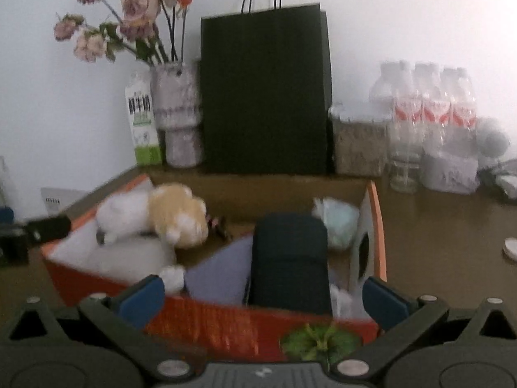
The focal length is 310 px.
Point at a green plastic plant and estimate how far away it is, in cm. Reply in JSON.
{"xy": [319, 341], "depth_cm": 19.3}
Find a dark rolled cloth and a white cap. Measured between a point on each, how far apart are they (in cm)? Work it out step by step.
Dark rolled cloth: at (289, 263), depth ≈ 26.4 cm
White cap: at (515, 249), depth ≈ 30.5 cm
Offset in the image plane ≈ 31.7 cm
Depth offset = 30.5 - 26.4 = 4.1 cm
Total distance = √(offset in the image plane² + depth offset²) = √(31.7² + 4.1²) = 32.0 cm
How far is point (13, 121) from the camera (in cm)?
102.6
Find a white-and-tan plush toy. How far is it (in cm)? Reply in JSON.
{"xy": [157, 215], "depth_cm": 32.1}
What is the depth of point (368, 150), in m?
0.543
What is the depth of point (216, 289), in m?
0.283
